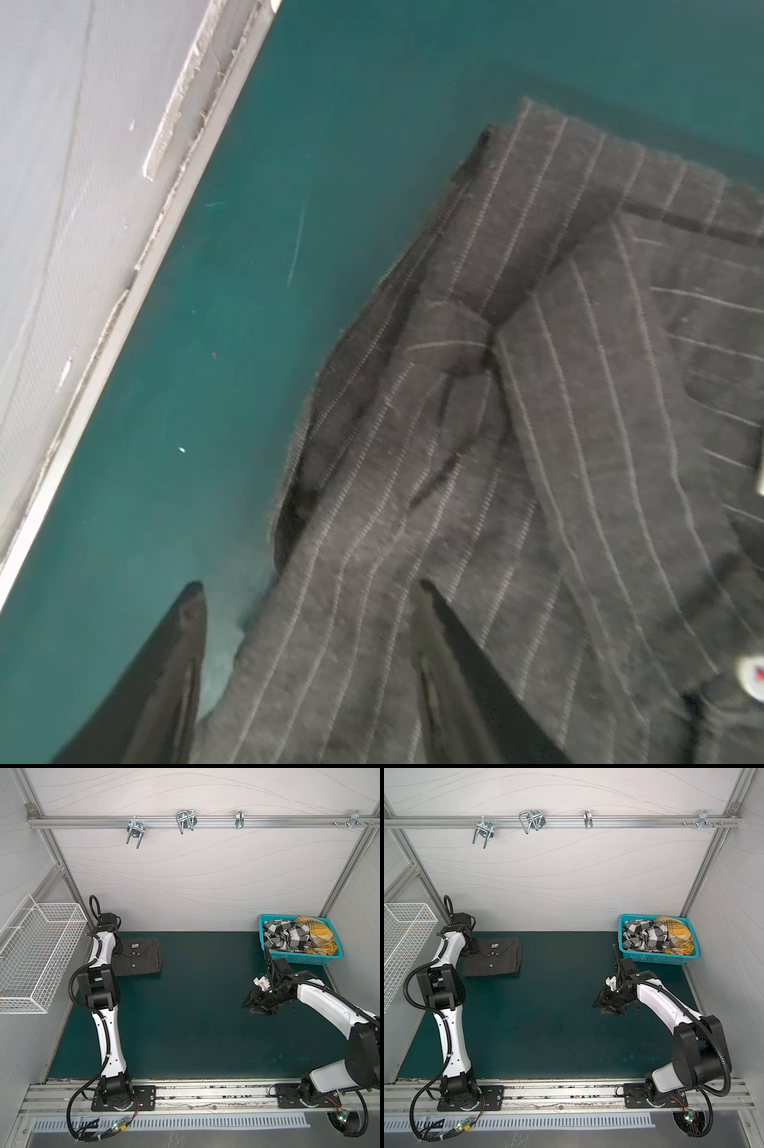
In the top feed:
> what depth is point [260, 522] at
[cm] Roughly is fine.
Close to 17 centimetres.
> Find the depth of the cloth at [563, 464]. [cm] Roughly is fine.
Close to 15 centimetres.
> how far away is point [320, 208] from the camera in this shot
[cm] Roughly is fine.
Around 17 centimetres.
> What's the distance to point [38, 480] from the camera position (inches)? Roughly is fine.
The camera is 7 inches from point [38, 480].
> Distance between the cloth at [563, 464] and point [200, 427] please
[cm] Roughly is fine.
Around 13 centimetres.
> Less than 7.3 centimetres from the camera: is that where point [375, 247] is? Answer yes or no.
No.
